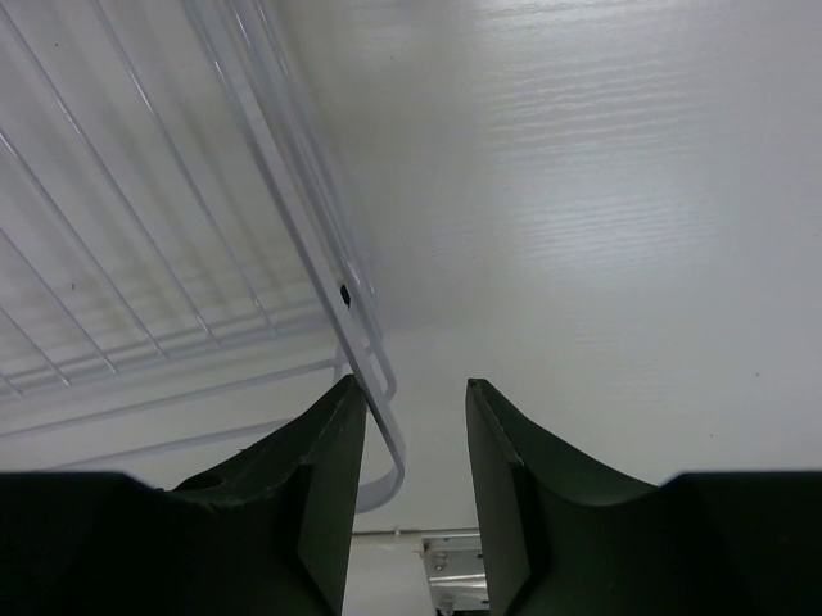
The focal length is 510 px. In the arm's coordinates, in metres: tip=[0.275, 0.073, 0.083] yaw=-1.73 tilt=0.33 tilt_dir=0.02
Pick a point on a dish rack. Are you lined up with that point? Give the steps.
Dish rack: pixel (138, 270)
Spot straight below the gripper: (425, 252)
Offset right in the image ≈ -0.140 m
Offset up in the image ≈ -0.011 m
Image right, in the arm's axes = (cos(yaw), sin(yaw)) = (cos(-1.73), sin(-1.73)) = (-0.159, -0.987)
Image up, in the arm's axes = (-sin(yaw), cos(yaw)) = (0.987, -0.159)
Move = offset right × image right + offset up × image up = -0.140 × (-0.159, -0.987) + (-0.011) × (0.987, -0.159) = (0.011, 0.140) m
New position = tip + move = (0.275, 0.073) + (0.011, 0.140) = (0.286, 0.213) m
Distance to move = √(0.011² + 0.140²) = 0.140 m
Lined up (within 0.02 m)? 0.140 ≥ 0.02, so no
